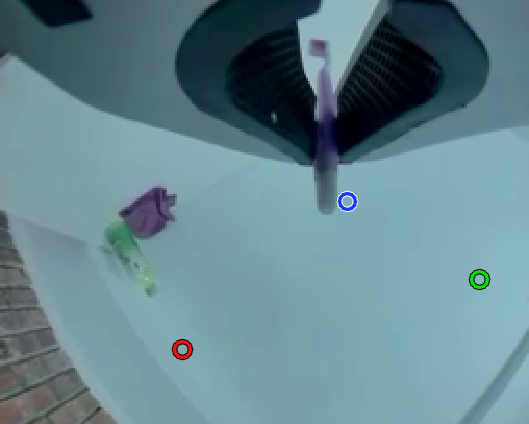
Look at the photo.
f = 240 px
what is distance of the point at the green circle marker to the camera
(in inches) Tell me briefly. About 27.6 inches from the camera.
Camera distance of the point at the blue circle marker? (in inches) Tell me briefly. 30.5 inches from the camera.
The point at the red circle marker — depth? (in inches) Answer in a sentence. I'd estimate 24.1 inches.
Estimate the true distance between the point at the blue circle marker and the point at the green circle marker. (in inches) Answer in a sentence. The distance is about 25.8 inches.
